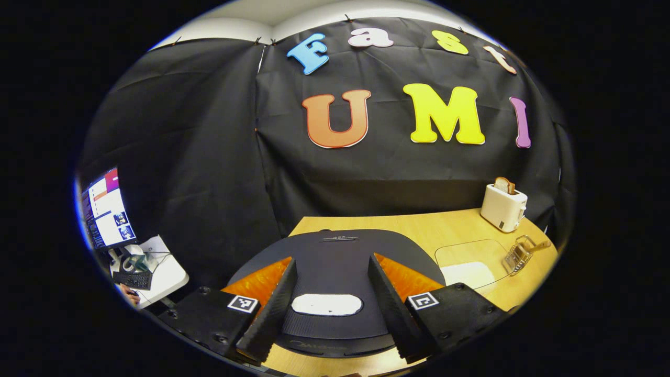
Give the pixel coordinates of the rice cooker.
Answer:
[341, 272]

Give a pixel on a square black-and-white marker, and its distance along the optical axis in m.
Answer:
(240, 303), 0.057 m

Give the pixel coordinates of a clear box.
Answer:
(444,251)

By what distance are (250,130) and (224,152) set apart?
0.179m

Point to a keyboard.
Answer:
[133, 279]

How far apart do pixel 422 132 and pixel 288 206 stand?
0.707 metres

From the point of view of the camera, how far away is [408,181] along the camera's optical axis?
1.999 ft

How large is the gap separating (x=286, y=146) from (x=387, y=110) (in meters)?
0.462

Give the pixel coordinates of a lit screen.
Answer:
[104, 209]

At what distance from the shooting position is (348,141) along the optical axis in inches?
24.95

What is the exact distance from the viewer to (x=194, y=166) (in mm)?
513

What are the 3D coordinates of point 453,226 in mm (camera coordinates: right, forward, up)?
(450, 494, -156)

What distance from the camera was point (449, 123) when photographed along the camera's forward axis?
0.473 metres

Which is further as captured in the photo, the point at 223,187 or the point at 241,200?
the point at 241,200

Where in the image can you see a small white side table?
[162, 267]

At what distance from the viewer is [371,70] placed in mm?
525

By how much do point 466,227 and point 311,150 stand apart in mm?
716

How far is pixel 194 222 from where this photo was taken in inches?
20.81

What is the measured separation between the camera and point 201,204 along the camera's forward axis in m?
0.554

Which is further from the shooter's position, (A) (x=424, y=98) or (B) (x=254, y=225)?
(B) (x=254, y=225)

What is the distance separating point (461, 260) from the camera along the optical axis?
12.35 inches

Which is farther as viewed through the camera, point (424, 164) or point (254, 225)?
point (254, 225)

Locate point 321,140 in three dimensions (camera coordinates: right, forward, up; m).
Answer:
(-0.051, 0.658, 0.235)
